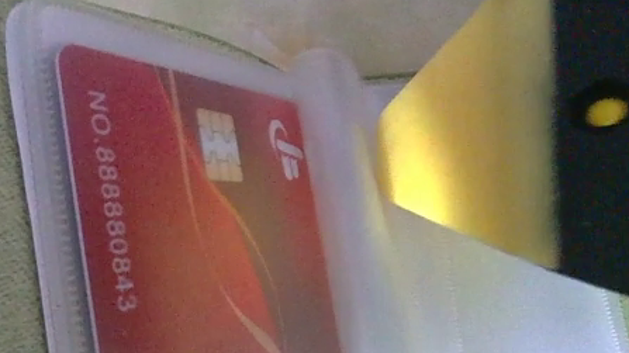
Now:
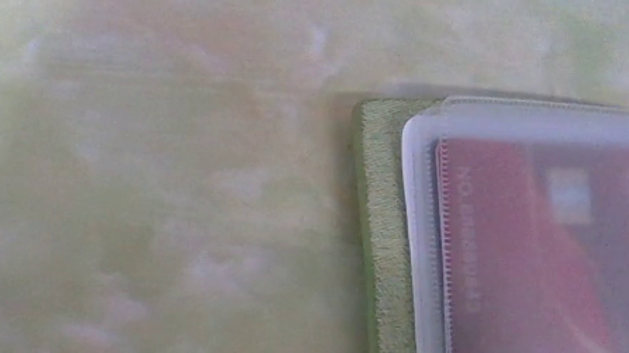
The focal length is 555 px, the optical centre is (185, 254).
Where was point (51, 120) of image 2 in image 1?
out of view
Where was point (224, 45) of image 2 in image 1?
out of view
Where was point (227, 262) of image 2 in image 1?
out of view
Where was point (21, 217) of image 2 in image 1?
out of view
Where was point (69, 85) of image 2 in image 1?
out of view
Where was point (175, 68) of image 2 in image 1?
out of view
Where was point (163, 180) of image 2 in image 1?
out of view
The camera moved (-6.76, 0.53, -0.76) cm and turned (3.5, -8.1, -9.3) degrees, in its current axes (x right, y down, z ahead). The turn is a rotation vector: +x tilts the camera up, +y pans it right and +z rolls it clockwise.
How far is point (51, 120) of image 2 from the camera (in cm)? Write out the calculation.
Same point in image 1: out of view, so can't triangulate
Estimated depth ≈ 10.7 cm
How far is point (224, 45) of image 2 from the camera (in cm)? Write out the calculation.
Same point in image 1: out of view, so can't triangulate
Estimated depth ≈ 11.5 cm
